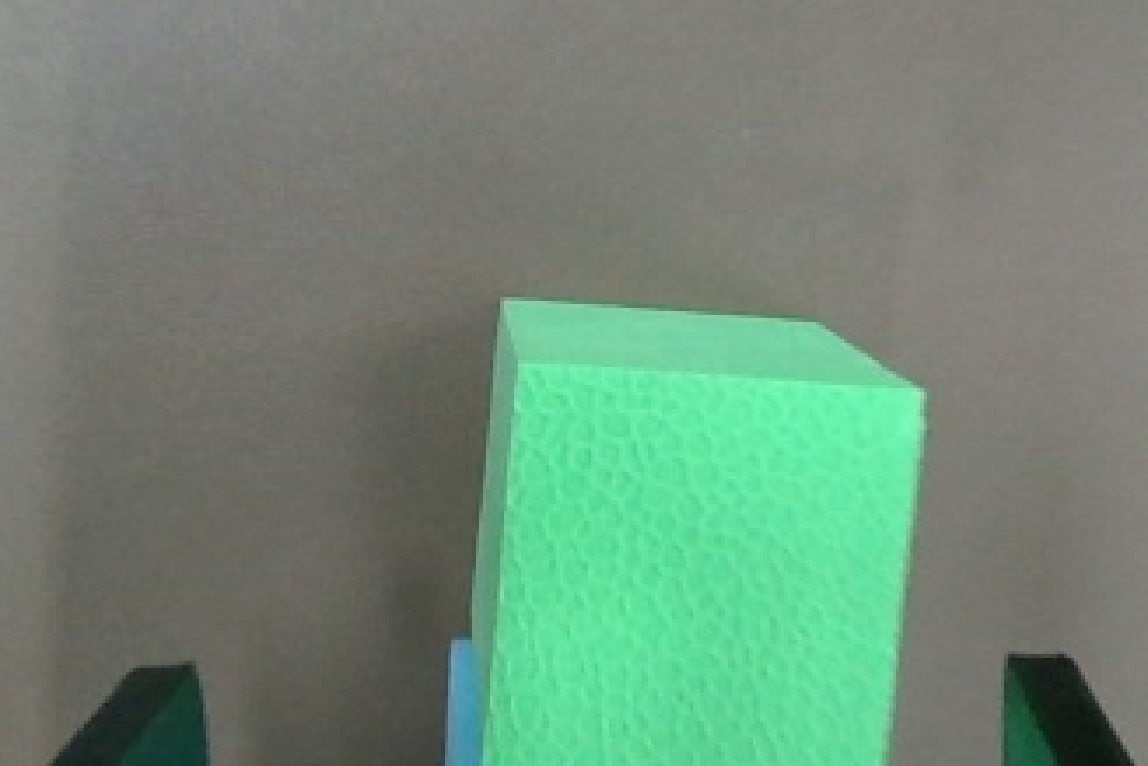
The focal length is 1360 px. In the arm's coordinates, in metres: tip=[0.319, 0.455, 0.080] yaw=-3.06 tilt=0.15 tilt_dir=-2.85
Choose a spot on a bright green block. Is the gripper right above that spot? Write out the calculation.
Bright green block: pixel (698, 473)
Going straight down, the gripper lands at: (596, 641)
Error right in the image ≈ 0.014 m
Error up in the image ≈ 0.021 m
Image right, in the arm's axes = (cos(yaw), sin(yaw)) = (cos(-3.06), sin(-3.06)) = (-0.997, -0.082)
Image up, in the arm's axes = (-sin(yaw), cos(yaw)) = (0.082, -0.997)
Move = error right * image right + error up * image up = 0.014 * (-0.997, -0.082) + 0.021 * (0.082, -0.997) = (-0.012, -0.022) m
New position = tip + move = (0.319, 0.455) + (-0.012, -0.022) = (0.307, 0.433) m
Distance to move = sqrt((-0.012)^2 + (-0.022)^2) = 0.025 m
Lined up (within 0.02 m)? 0.025 >= 0.02, so no
